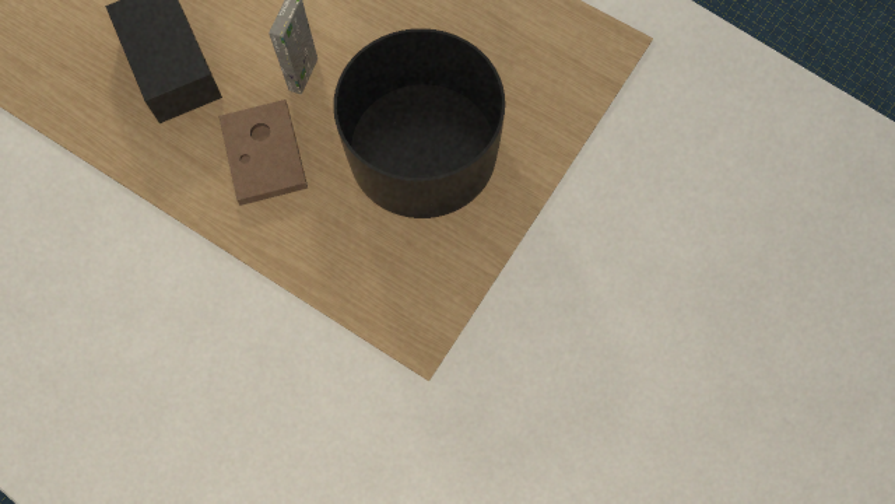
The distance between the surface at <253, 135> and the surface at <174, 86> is 8.0 cm.
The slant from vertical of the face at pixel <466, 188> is 2 degrees.
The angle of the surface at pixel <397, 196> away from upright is 2 degrees.
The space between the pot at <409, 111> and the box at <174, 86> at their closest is 12.5 cm.
